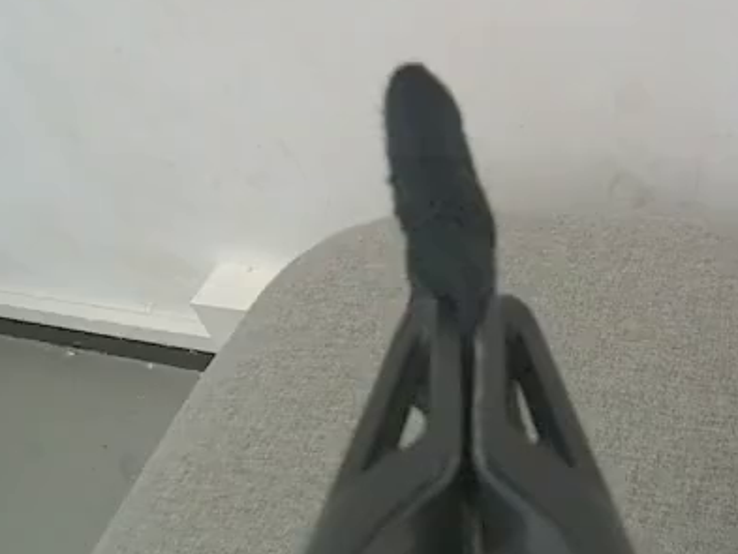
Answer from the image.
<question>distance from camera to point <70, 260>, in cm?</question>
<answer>84.9 cm.</answer>
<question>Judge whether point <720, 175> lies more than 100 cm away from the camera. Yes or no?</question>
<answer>No.</answer>
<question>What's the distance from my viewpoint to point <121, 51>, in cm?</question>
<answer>60.2 cm.</answer>
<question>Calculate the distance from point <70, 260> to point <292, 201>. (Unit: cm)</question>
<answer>28.1 cm.</answer>
